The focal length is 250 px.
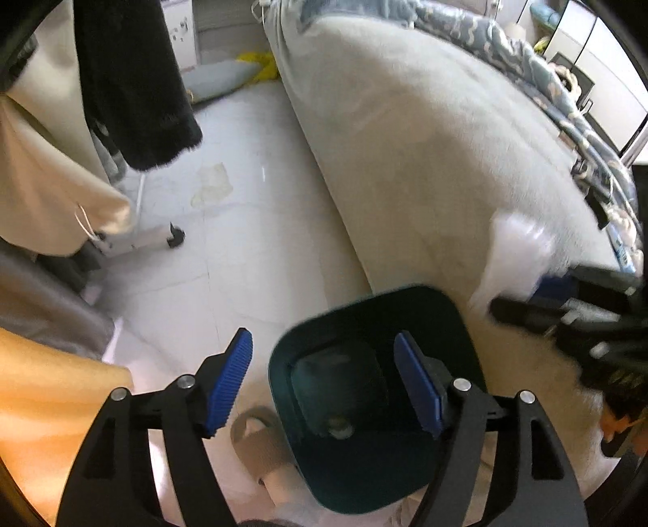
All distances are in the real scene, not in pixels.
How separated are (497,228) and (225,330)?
0.504 meters

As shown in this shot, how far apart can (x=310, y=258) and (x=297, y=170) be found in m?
0.288

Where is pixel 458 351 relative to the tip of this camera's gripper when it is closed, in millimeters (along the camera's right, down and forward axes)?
(166, 67, 128)

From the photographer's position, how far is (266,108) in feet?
2.693

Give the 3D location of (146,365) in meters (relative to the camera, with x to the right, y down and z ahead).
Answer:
(-0.388, 0.213, 0.418)

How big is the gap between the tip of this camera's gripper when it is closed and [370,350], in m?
0.382

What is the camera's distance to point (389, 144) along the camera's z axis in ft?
1.039

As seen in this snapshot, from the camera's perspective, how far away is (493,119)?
0.668 ft

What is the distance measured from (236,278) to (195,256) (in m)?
0.122

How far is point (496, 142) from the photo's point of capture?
7.52 inches

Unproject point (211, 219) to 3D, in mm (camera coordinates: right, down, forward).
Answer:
(-283, -126, 586)

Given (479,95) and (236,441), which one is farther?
(236,441)

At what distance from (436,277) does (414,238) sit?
0.195ft

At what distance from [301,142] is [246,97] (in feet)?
1.408

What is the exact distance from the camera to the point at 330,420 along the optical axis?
1.365 ft

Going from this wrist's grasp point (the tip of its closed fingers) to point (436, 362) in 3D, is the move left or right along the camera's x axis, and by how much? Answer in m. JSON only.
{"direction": "right", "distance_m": 0.046}

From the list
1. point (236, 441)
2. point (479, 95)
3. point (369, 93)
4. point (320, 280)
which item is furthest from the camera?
point (320, 280)

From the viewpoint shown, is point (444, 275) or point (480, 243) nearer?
point (480, 243)

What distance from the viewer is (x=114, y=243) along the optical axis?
17.81 inches

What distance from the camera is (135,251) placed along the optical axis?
0.512m

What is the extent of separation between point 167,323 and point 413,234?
1.691 feet

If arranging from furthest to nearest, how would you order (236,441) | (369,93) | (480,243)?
1. (236,441)
2. (369,93)
3. (480,243)

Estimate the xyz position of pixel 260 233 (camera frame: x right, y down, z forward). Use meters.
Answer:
(-0.149, -0.084, 0.586)

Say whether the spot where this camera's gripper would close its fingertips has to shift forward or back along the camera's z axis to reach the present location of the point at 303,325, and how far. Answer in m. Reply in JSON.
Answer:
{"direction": "forward", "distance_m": 0.096}

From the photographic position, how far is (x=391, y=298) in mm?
274

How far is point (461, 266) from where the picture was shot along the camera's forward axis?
0.235 meters

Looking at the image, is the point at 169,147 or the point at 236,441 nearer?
the point at 169,147
